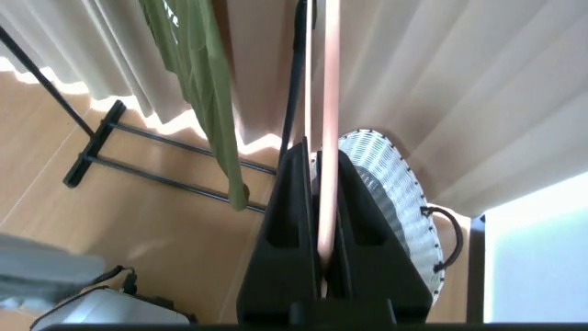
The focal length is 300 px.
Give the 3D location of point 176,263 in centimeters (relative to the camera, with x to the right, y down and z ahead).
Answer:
(-41.0, 33.8, 105.3)

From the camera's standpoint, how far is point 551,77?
0.609 meters

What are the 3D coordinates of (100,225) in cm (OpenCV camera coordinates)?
(-70.1, 21.0, 107.9)

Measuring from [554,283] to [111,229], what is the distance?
1.456 m

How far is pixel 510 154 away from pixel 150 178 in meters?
1.241

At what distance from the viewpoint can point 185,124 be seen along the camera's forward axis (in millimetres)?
1266

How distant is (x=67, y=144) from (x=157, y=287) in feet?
2.324

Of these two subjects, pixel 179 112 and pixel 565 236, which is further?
pixel 179 112

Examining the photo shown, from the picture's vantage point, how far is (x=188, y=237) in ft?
3.594

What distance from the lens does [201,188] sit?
1177 mm

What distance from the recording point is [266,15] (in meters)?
0.690

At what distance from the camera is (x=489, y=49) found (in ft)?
1.913

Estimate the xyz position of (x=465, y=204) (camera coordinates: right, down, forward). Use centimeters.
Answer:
(71.6, 15.0, 122.0)

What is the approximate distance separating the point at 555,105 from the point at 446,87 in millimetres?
241

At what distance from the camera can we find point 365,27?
0.615m

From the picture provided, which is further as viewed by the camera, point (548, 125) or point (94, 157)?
point (94, 157)

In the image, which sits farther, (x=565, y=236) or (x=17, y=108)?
(x=17, y=108)

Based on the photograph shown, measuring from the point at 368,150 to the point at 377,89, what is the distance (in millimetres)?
181

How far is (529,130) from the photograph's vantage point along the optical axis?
29.76 inches

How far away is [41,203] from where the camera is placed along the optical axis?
1.090 metres

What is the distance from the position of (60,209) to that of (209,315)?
2.238 ft
